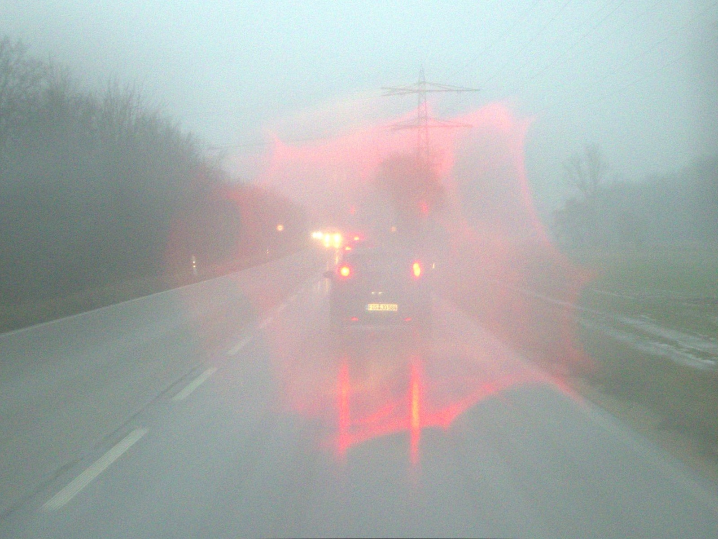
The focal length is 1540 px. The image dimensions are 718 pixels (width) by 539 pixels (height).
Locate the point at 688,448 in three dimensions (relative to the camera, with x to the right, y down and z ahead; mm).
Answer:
(2597, 1404, 12088)

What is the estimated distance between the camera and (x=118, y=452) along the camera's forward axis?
10.9m

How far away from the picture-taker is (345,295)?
23802mm

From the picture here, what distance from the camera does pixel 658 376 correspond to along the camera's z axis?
16977mm

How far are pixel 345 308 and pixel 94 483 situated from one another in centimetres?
1388

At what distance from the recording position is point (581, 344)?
2140cm

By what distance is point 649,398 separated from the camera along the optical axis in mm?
15425

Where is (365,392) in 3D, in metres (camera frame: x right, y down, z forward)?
(0.10, 1.89, 23.69)

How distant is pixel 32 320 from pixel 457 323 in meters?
7.55

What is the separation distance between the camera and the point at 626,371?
56.2ft

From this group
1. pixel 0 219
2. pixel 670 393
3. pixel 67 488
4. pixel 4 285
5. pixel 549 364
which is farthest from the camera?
pixel 0 219

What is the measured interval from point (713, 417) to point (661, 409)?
118 centimetres

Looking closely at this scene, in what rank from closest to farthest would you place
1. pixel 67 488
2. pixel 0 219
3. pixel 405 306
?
pixel 67 488, pixel 405 306, pixel 0 219

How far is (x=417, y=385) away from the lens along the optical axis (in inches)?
931

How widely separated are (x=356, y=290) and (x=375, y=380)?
1412 millimetres

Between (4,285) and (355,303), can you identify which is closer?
(355,303)

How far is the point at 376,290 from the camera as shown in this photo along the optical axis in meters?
23.7

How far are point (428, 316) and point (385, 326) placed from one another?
0.69 metres

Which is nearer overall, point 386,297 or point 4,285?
point 386,297

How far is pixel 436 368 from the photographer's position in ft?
77.7

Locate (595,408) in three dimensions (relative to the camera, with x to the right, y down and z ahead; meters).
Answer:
(2.26, 1.32, 14.70)

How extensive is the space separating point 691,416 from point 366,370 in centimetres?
1047

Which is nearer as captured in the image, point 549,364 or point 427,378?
point 549,364
